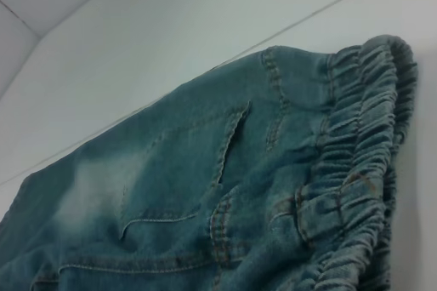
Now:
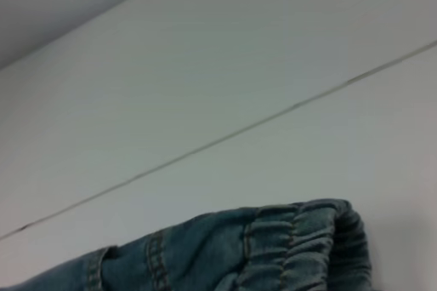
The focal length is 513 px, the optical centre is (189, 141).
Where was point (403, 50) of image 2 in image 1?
out of view
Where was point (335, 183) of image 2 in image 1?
out of view
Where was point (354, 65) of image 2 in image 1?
out of view
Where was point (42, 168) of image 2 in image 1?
[219, 20]
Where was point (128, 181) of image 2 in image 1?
[300, 20]
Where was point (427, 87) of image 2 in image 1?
out of view
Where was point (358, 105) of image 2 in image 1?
out of view
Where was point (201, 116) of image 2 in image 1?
out of view
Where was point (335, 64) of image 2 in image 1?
out of view
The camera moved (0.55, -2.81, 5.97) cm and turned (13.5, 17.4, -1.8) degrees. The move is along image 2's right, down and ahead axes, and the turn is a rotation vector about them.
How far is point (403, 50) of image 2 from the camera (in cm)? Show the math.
Match in image 1: out of view, so can't triangulate
Depth ≈ 37.2 cm
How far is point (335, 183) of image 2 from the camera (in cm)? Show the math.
Match in image 1: out of view, so can't triangulate
Depth ≈ 30.5 cm
